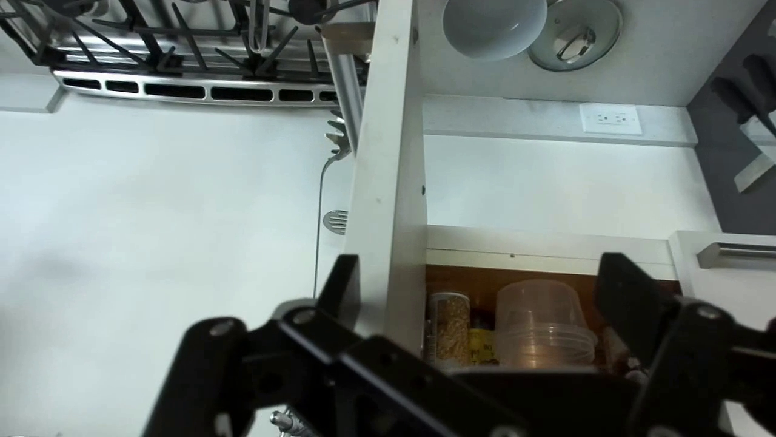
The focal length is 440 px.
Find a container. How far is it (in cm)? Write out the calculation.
Location: (448, 355)
Opposite edges: (431, 331), (468, 330)
Size in pixels = sqrt((468 - 431)^2 + (331 - 330)^2) = 37 px
True size: about 4.7 cm
Distance from the camera = focal length * true size / size in pixels = 440 * 4.7 / 37 = 55.9 cm
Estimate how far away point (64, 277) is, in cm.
79.8
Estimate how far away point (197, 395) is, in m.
0.086
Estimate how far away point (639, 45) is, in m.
0.865
